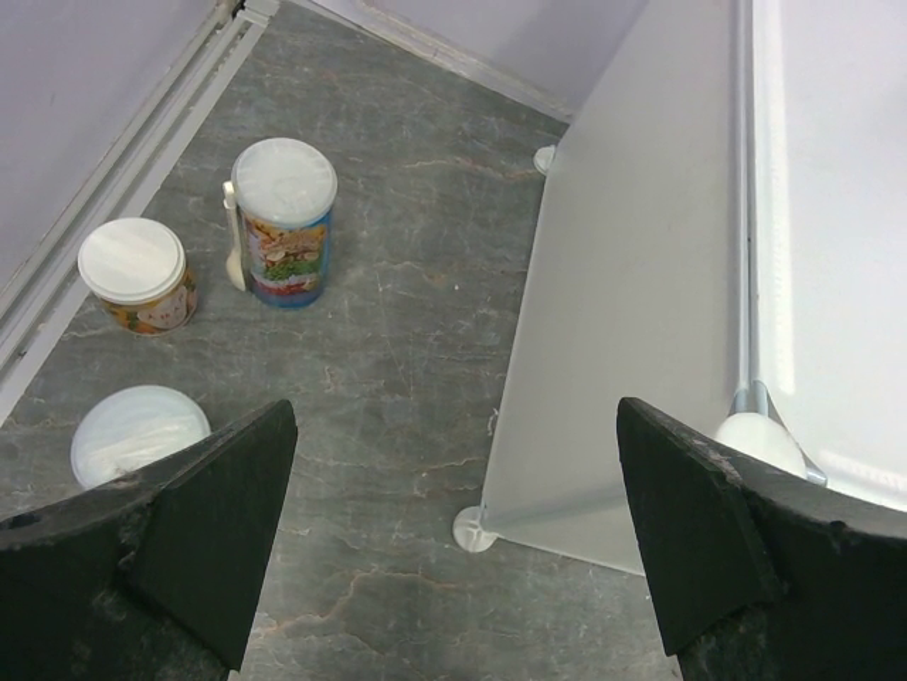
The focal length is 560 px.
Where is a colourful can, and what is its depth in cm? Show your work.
Position in the image: (285, 180)
Endpoints: (238, 222), (330, 222)
Size in pixels = 330 − 238 = 92 px
True size ≈ 6.0 cm
Depth = focal length × true size ÷ size in pixels = 560 × 6.0 ÷ 92 = 36.5 cm
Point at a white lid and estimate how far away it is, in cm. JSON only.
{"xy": [131, 258], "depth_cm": 38.2}
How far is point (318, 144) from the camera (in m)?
0.55
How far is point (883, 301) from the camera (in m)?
0.23
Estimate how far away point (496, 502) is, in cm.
41.7
